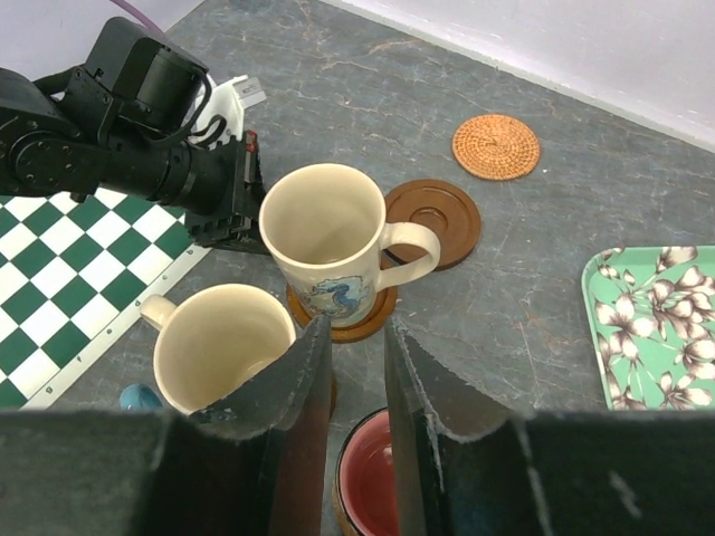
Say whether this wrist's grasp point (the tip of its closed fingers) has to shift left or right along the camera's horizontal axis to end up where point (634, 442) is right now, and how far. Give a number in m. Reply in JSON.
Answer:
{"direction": "right", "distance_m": 0.018}

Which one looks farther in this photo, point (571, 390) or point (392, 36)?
point (392, 36)

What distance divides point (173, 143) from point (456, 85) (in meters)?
0.387

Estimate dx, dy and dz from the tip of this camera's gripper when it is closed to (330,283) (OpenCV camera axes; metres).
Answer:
(-0.020, -0.007, 0.205)

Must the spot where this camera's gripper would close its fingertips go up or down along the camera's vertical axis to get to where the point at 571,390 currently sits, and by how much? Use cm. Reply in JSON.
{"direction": "down", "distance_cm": 9.2}

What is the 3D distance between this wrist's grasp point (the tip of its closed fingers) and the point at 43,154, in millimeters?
255

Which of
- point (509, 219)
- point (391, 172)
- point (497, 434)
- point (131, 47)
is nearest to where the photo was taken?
point (497, 434)

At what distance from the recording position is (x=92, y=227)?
540 mm

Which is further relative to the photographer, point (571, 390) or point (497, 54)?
point (497, 54)

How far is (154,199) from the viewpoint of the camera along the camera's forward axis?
15.32 inches

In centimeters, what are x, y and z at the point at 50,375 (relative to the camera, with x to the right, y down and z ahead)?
(-29.4, 10.3, 46.2)

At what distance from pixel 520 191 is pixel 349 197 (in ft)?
0.791

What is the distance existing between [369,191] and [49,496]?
0.340m

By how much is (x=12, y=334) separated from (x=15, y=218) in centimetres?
14.8

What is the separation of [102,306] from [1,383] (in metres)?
0.112

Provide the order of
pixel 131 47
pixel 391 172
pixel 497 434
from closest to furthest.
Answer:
pixel 497 434
pixel 131 47
pixel 391 172

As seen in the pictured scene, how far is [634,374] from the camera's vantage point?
1.397 feet

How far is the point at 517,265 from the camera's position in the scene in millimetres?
488

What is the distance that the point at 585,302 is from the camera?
45.0 cm

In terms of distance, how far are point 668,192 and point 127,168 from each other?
0.533 m

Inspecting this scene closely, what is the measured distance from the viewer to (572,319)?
1.502 ft

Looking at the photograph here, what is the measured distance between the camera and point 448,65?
630 mm

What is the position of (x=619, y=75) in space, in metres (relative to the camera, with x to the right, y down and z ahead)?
(0.314, -0.231, 0.570)

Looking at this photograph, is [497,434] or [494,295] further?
[494,295]

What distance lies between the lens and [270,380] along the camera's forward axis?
0.093 metres

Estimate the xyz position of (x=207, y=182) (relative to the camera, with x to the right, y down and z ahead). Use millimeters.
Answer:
(-125, -71, 403)

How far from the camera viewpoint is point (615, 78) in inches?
22.72
